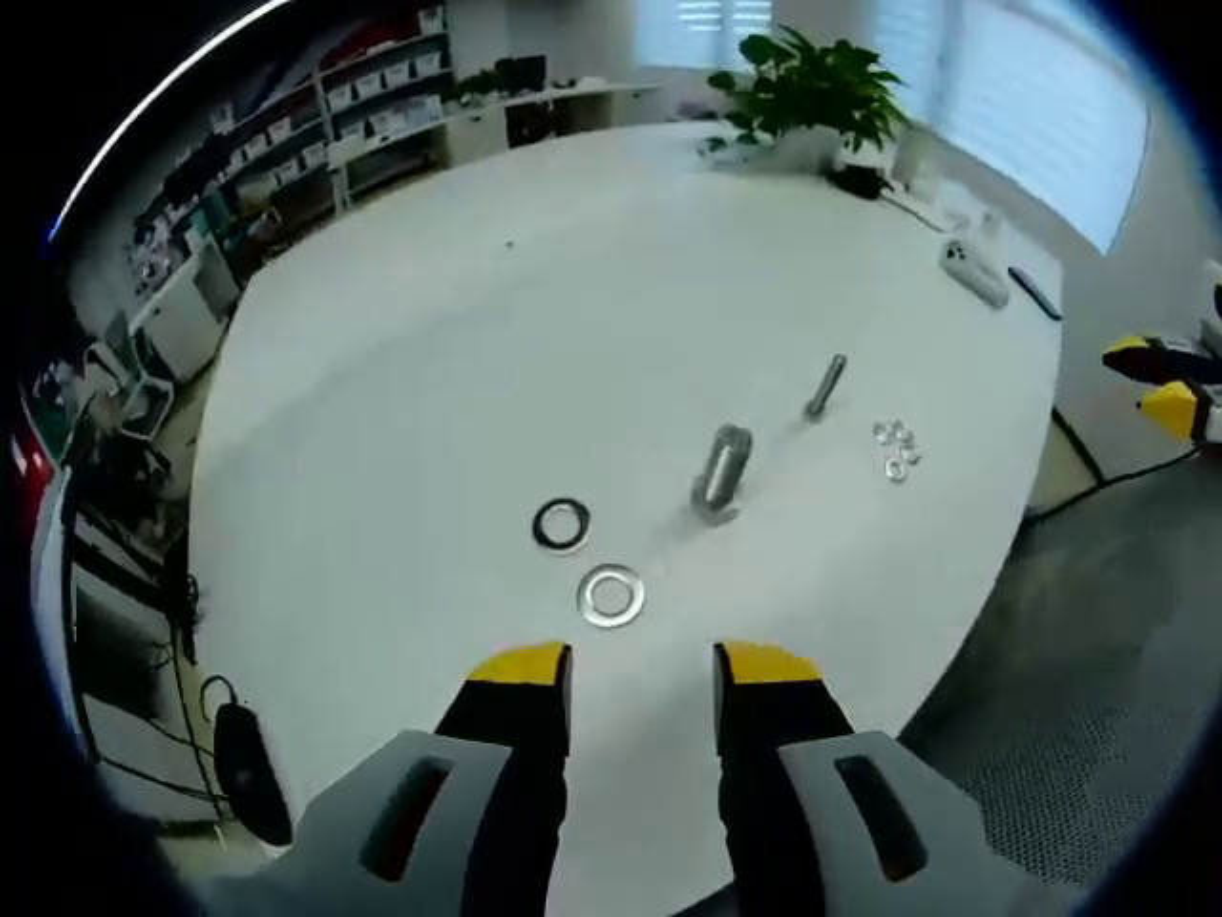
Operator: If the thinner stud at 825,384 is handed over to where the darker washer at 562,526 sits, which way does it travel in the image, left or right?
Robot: Left
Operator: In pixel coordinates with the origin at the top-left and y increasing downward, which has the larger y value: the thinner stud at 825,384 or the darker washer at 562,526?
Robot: The darker washer
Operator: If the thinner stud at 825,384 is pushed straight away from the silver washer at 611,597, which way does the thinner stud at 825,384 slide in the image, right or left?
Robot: Right
